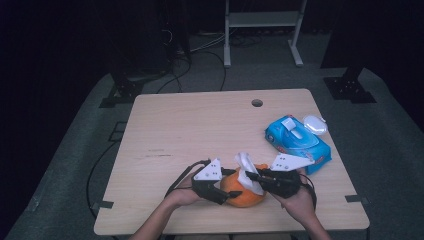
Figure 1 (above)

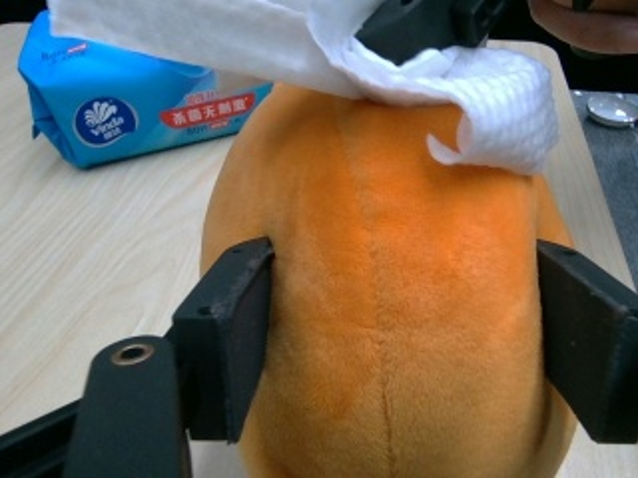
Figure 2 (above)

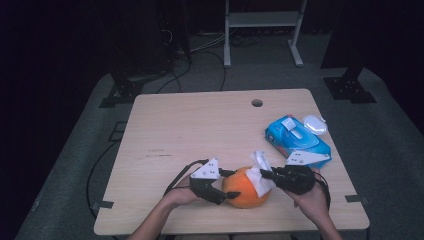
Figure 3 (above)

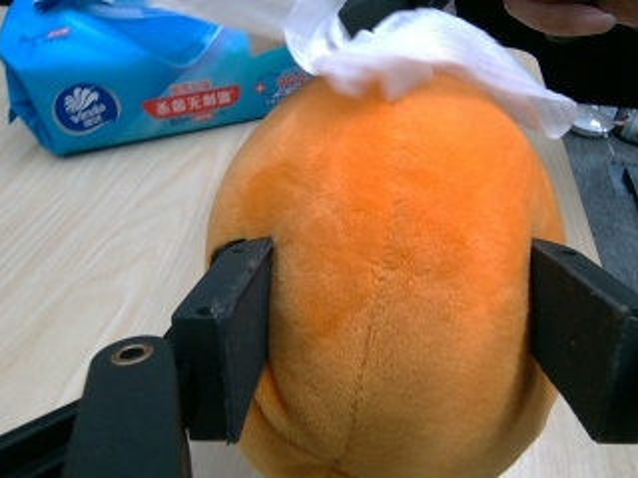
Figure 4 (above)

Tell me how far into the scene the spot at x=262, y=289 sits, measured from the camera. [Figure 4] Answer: roughly 0.085 m
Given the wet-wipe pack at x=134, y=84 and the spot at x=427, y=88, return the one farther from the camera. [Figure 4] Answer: the wet-wipe pack at x=134, y=84
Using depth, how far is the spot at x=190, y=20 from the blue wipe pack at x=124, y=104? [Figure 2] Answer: roughly 0.226 m
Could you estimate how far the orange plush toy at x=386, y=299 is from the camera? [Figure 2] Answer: roughly 0.072 m
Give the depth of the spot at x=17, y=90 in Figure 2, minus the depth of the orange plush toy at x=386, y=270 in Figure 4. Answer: 0.311 m
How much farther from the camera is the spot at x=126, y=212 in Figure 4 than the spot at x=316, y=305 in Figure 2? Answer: 0.175 m
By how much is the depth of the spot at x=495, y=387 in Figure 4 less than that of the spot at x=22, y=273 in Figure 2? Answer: 0.159 m
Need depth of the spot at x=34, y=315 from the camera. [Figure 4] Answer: roughly 0.206 m
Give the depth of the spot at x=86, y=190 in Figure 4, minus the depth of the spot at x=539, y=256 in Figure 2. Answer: 0.182 m
